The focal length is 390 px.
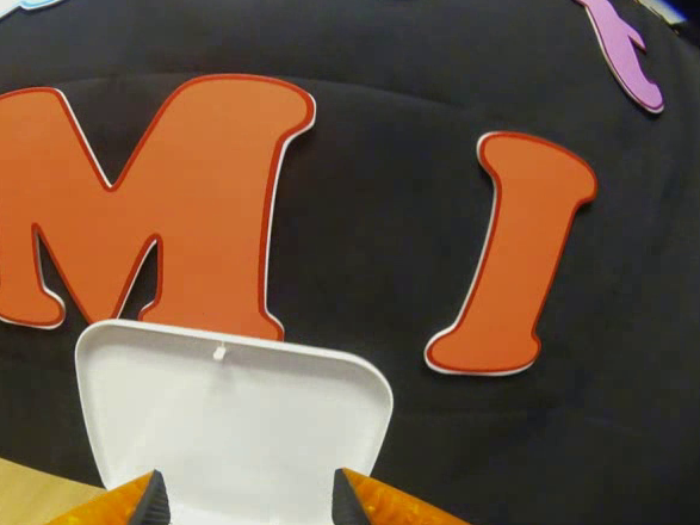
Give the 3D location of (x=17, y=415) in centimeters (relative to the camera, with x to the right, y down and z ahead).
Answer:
(-41.8, 20.8, 32.9)

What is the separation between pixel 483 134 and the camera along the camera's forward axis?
0.324 meters

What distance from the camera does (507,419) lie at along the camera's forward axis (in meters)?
0.398

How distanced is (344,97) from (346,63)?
1.46 inches

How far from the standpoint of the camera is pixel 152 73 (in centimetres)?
26.9

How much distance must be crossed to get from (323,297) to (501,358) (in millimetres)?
200

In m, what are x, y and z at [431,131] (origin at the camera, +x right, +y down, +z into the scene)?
(0.075, -0.127, 0.318)

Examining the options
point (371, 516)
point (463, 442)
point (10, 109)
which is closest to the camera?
point (371, 516)

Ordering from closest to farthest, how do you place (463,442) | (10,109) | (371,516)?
(371,516)
(10,109)
(463,442)

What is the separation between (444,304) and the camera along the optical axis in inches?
13.91

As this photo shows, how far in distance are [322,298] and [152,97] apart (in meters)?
0.244

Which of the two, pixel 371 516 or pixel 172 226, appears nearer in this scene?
pixel 371 516

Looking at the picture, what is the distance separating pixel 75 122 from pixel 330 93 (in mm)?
217

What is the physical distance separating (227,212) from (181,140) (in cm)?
7.9

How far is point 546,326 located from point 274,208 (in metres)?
0.299

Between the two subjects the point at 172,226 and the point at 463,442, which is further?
the point at 463,442

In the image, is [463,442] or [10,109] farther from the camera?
[463,442]

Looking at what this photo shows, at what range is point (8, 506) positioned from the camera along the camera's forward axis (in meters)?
0.299

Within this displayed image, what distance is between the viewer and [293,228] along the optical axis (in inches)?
12.54

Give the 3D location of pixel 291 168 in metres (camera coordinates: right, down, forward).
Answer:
(-0.042, -0.086, 0.307)

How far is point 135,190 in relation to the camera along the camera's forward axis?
28.7cm

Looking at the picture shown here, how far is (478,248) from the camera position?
0.346 metres

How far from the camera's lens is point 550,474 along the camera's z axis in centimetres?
43.1
